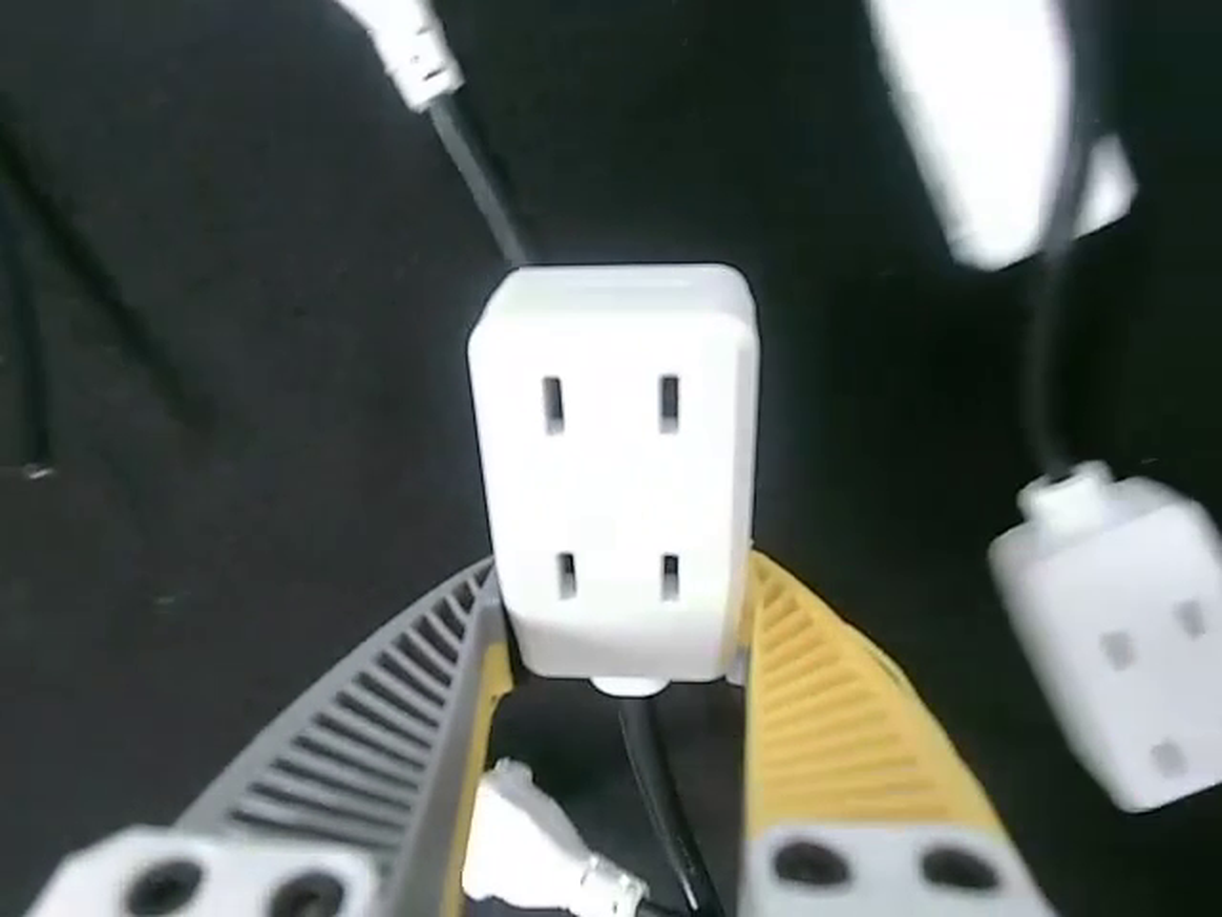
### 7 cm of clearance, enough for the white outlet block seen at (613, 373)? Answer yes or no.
yes

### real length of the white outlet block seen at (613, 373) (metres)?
0.057 m

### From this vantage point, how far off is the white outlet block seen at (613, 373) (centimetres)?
10.2 cm

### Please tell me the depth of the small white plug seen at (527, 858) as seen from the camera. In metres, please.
0.166 m

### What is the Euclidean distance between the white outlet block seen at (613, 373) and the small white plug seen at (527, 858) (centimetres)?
10.9 cm

